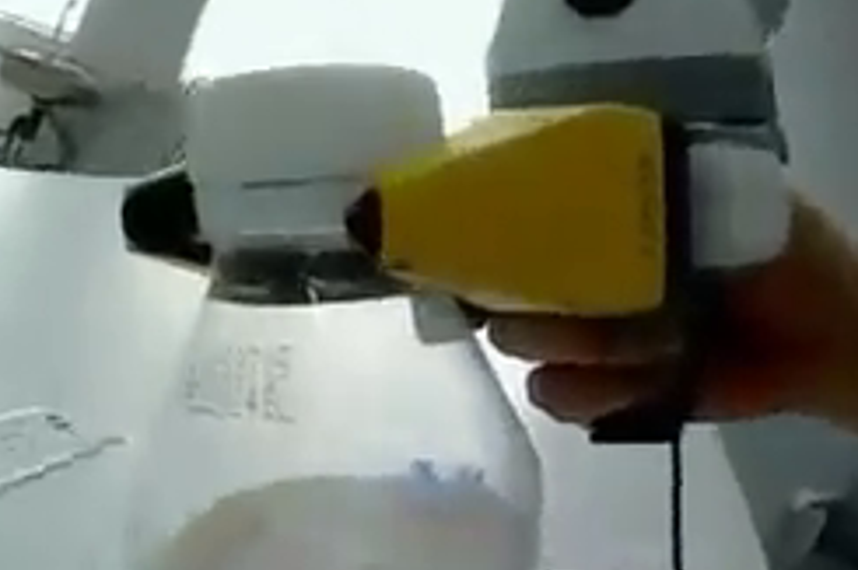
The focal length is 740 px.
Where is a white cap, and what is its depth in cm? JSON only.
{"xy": [281, 141], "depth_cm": 8.5}
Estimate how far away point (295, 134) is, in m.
0.084
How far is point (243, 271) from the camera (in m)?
0.090
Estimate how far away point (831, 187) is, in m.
2.020
